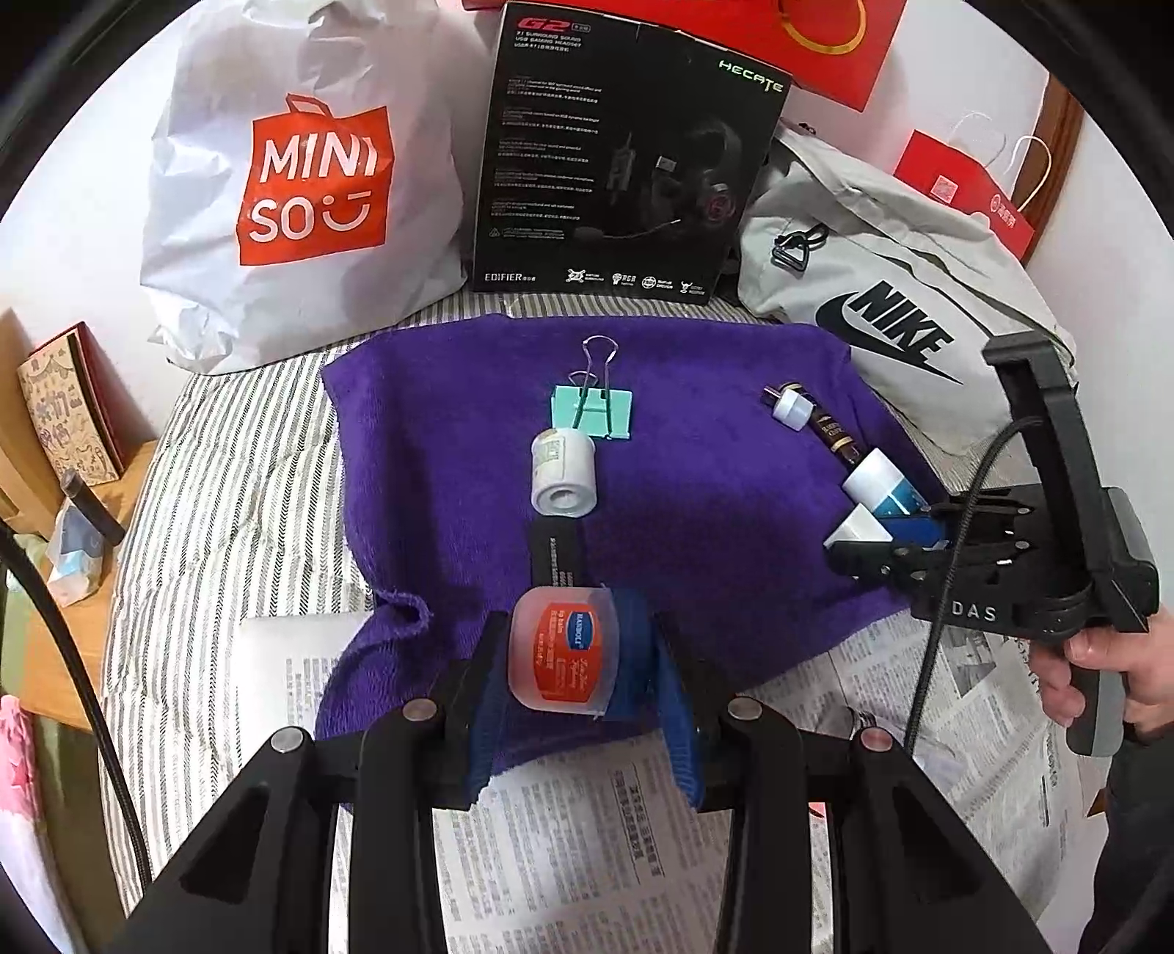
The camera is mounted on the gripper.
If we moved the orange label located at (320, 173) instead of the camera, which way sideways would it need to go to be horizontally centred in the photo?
right
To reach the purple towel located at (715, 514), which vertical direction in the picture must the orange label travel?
down
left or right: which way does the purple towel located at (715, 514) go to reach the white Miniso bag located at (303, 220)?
left
